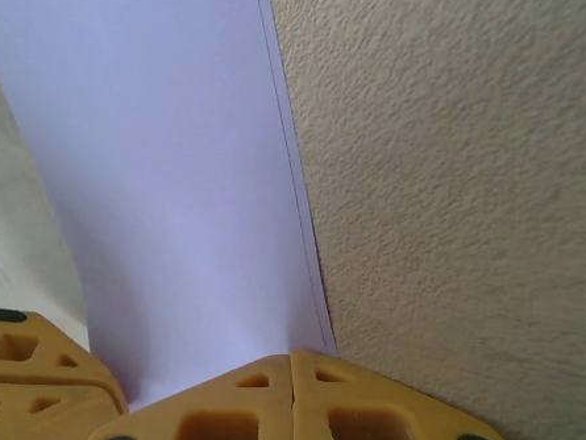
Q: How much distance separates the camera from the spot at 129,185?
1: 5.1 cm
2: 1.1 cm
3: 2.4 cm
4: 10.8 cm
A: 4
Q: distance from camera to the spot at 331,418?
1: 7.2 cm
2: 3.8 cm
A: 1
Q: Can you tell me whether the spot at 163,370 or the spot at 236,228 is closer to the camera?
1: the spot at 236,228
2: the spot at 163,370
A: 1
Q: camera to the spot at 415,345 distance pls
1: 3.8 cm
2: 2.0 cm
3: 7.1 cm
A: 3
